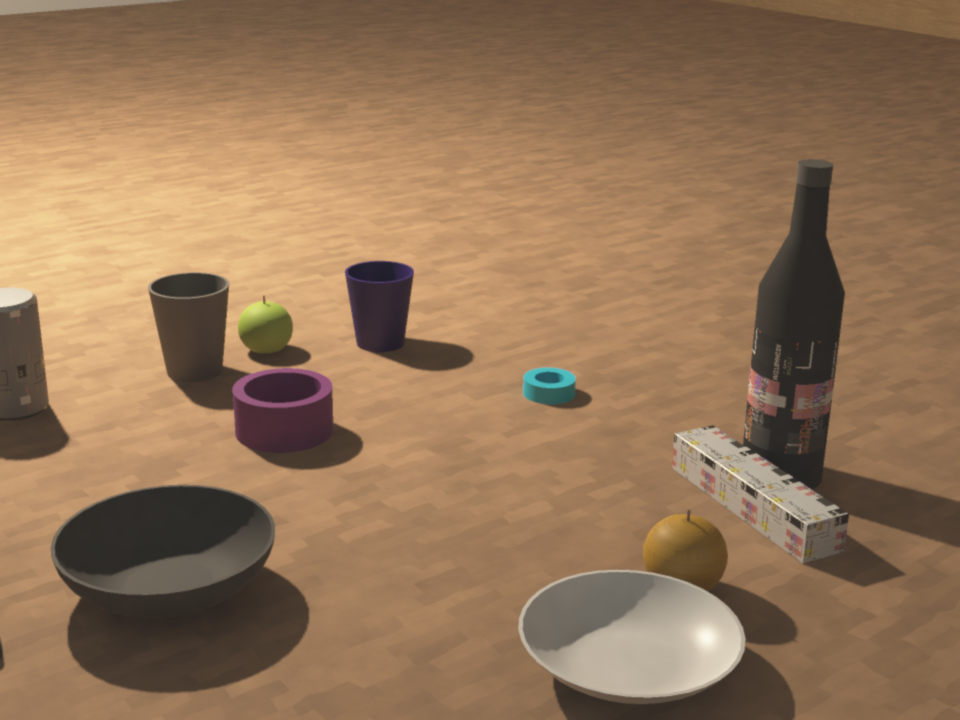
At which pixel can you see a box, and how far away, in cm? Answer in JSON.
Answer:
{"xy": [761, 494], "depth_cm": 117.8}

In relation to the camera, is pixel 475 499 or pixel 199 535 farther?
pixel 475 499

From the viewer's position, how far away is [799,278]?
1.190m

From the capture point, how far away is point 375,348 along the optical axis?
5.115 ft

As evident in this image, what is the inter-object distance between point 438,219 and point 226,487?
88.6 centimetres

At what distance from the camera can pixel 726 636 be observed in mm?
1003

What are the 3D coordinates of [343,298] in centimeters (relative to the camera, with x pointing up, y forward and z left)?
(7.8, 172.7, 17.3)

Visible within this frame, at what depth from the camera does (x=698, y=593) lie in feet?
3.424

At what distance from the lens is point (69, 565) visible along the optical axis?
107.2 cm

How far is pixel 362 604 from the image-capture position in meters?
1.074

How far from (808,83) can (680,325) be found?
1.638 metres

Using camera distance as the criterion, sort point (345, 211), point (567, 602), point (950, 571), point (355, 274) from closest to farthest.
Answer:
point (567, 602)
point (950, 571)
point (355, 274)
point (345, 211)

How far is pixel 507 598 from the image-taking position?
1.085 metres

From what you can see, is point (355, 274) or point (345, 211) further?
point (345, 211)

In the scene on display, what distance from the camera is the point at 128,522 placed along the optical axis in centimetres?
113.8

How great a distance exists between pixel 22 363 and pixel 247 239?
0.630 metres

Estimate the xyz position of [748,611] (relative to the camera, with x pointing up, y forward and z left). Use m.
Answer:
(-0.198, 1.073, -0.211)

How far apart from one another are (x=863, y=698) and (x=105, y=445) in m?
0.748
